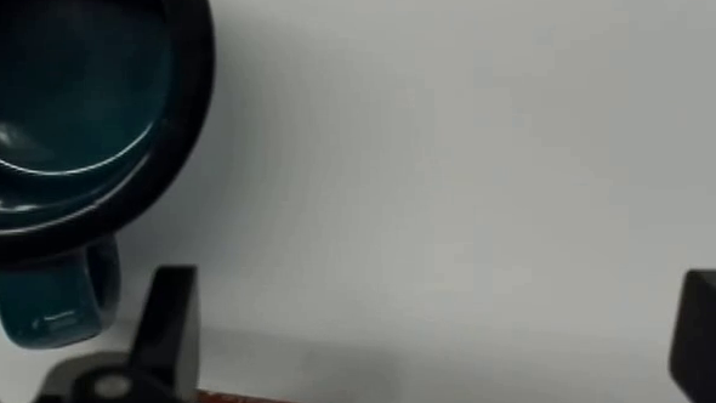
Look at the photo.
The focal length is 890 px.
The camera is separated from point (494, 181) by 32.2 centimetres.
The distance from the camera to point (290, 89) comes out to 30.6 centimetres.
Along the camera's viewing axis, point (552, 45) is 31.8 centimetres out.
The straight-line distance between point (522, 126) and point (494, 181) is 2.1 centimetres.
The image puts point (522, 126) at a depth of 32.1 centimetres.
